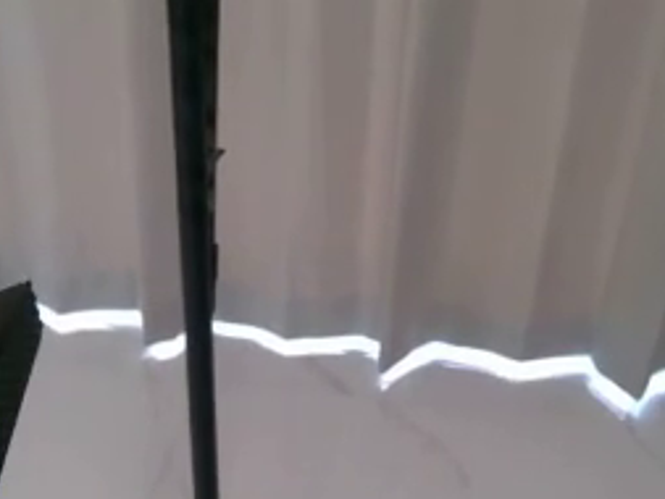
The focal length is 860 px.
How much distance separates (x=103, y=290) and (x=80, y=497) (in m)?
0.429

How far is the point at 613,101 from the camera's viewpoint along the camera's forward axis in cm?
126.0

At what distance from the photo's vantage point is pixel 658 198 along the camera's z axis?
1.296 m

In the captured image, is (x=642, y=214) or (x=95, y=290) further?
(x=95, y=290)

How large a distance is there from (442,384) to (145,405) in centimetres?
49.3

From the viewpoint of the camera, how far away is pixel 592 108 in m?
1.263

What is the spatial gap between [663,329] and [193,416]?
90.8 cm

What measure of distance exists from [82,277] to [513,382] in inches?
30.15

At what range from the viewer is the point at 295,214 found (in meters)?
1.386

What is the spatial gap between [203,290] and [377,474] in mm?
651

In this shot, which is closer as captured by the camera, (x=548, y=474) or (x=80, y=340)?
(x=548, y=474)

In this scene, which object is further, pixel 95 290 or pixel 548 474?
pixel 95 290

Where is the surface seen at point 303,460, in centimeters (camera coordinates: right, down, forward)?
(-4.2, 31.7, 124.2)

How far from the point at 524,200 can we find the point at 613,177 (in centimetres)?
13.4

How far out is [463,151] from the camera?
1326 millimetres

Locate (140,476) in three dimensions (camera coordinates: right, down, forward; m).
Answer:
(-0.276, 0.330, 1.194)

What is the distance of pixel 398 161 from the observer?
1.313 m

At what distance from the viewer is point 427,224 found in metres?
1.370

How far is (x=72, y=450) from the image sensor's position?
1.225m

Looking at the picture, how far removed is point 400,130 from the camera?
129.6 cm

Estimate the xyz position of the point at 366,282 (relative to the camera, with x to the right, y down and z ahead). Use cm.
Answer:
(5.8, 5.8, 142.8)
